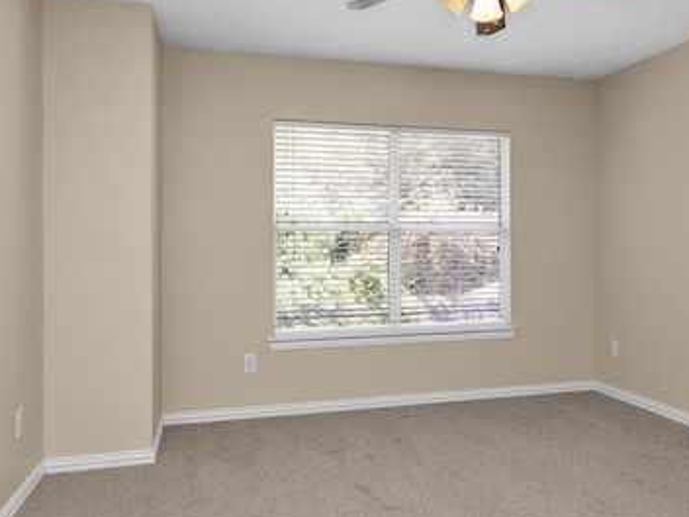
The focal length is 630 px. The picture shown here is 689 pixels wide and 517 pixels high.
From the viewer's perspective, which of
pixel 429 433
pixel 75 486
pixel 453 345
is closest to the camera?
pixel 75 486

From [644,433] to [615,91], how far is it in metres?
2.54

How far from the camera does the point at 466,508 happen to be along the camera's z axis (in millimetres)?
2719

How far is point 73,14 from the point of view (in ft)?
11.2

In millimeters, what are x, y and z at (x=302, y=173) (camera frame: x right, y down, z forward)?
(-277, -588, 4419)

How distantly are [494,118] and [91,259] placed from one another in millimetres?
2972

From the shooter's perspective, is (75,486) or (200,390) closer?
(75,486)

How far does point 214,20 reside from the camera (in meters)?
3.69

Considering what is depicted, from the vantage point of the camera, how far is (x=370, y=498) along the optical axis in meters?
2.88

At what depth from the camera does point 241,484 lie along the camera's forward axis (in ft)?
10.2

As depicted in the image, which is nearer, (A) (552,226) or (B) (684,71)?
(B) (684,71)

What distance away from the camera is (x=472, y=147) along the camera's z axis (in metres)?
4.75

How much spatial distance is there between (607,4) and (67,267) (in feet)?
10.4

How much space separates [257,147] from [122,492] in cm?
229

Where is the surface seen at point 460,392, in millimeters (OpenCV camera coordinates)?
(879, 1003, 4611)

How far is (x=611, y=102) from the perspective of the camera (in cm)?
469

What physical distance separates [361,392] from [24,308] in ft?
7.38

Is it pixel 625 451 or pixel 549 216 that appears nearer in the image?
pixel 625 451

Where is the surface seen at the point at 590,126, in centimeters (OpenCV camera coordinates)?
(196, -105, 487)

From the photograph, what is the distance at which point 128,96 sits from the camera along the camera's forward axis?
3441 millimetres

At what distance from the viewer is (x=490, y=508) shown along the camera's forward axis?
2.71 m

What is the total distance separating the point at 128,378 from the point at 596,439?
2695 mm

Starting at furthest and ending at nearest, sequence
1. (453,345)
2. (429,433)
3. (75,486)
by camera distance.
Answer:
(453,345) > (429,433) > (75,486)
